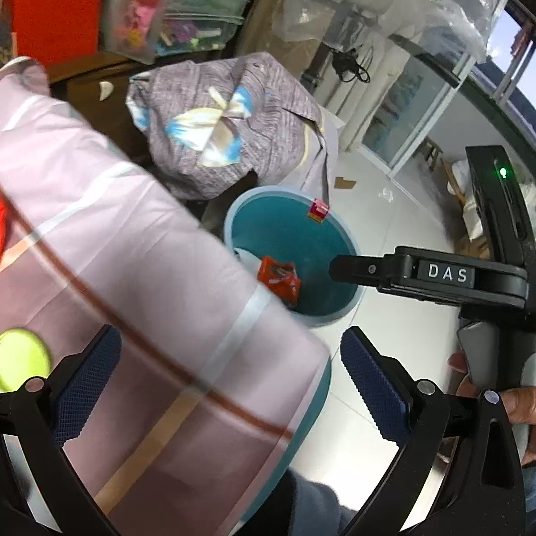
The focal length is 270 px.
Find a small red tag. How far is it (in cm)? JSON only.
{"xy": [320, 208], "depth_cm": 45.0}
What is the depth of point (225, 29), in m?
0.56
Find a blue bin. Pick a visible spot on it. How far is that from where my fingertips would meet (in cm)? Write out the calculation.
Where the fingertips would meet: at (228, 325), depth ~ 13.1 cm
Blue bin: at (268, 220), depth ~ 48.9 cm
Ahead = object depth - fingertip depth = 48.9 - 13.1 = 35.8 cm
Right of the fingertips ~ 7.1 cm
Down from the fingertips ~ -9.4 cm
Distance = sqrt(ahead**2 + right**2 + down**2) = sqrt(35.8**2 + 7.1**2 + (-9.4)**2) = 37.7 cm
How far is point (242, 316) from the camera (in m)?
0.23
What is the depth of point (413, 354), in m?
0.84
